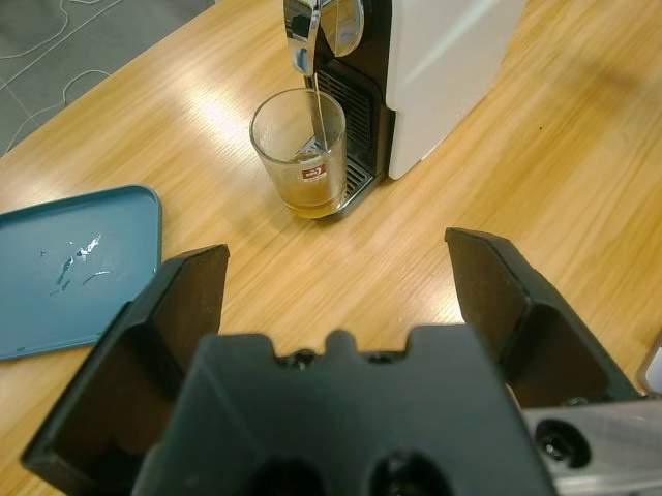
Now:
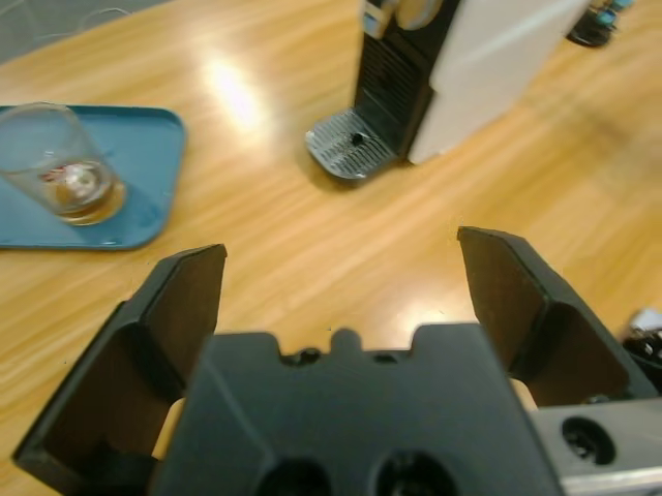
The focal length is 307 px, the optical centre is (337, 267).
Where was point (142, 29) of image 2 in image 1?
[102, 105]
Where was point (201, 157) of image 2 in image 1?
[180, 225]
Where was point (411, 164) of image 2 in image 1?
[393, 180]
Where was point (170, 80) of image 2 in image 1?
[137, 151]
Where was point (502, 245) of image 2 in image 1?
on the gripper
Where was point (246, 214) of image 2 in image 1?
[233, 274]
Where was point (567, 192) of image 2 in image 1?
[576, 167]
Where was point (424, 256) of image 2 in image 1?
[426, 279]
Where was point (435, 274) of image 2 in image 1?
[442, 296]
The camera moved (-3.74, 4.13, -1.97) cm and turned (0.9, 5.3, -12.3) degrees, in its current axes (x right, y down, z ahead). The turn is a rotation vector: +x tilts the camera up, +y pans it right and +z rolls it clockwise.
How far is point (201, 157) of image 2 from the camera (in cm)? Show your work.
In image 1: (180, 225)
Lens distortion: small
Corrected for the turn = (180, 225) rotated by (-0.9, -5.3, 12.3) degrees = (156, 191)
Shift in x = 156 - 201 = -45 px
Pixels from centre = 156 - 337 = -181 px
Depth = (focal length · move right - pixels from centre · move ahead) / shift = (307 · (-3.74) - (-181) · (-1.97)) / (-45) = (-1148.18 - 356.57) / (-45) = -1504.75 / (-45) = 33.4 cm
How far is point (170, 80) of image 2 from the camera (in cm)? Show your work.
In image 1: (137, 151)
Lens distortion: small
Corrected for the turn = (137, 151) rotated by (-0.9, -5.3, 12.3) degrees = (127, 104)
Shift in x = 127 - 170 = -43 px
Pixels from centre = 127 - 337 = -210 px
Depth = (focal length · move right - pixels from centre · move ahead) / shift = (307 · (-3.74) - (-210) · (-1.97)) / (-43) = (-1148.18 - 413.7) / (-43) = -1561.88 / (-43) = 36.3 cm
